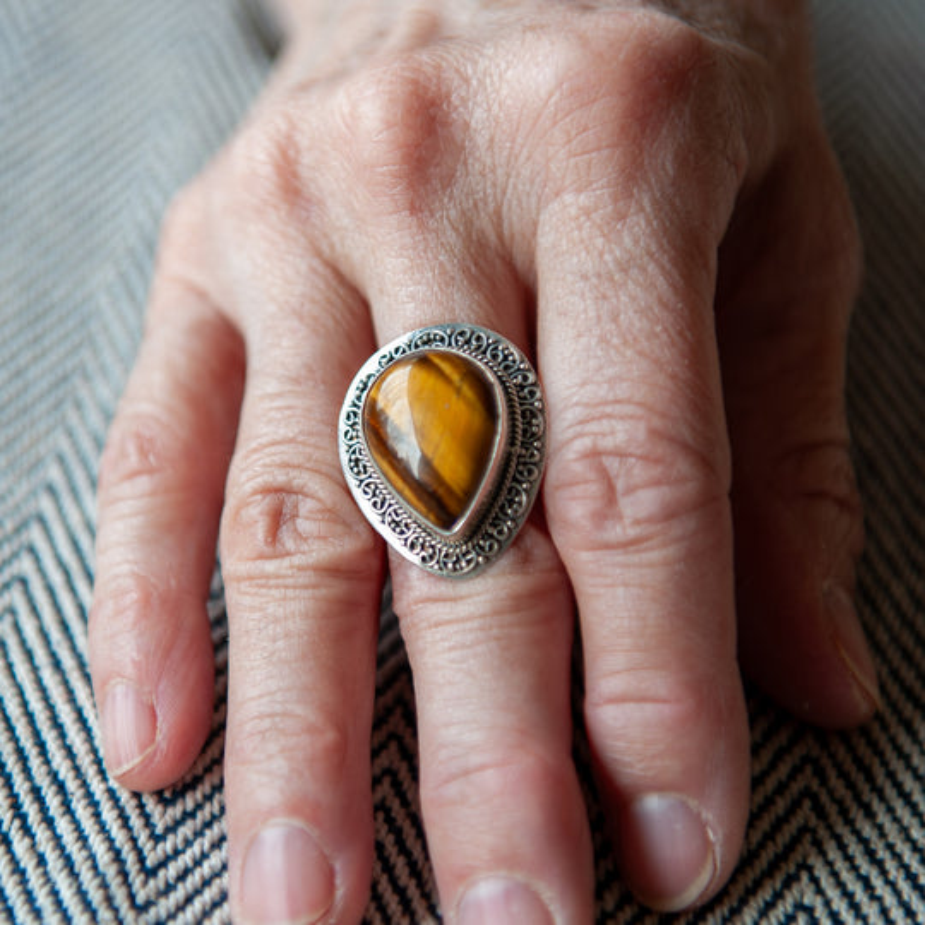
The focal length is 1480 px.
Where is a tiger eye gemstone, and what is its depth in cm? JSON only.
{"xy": [434, 432], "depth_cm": 15.7}
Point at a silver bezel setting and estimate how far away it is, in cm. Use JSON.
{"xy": [501, 470], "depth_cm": 15.8}
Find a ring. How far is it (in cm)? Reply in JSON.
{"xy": [446, 446], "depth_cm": 15.7}
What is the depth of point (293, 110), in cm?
19.1
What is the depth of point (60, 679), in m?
0.170
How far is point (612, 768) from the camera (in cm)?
15.2
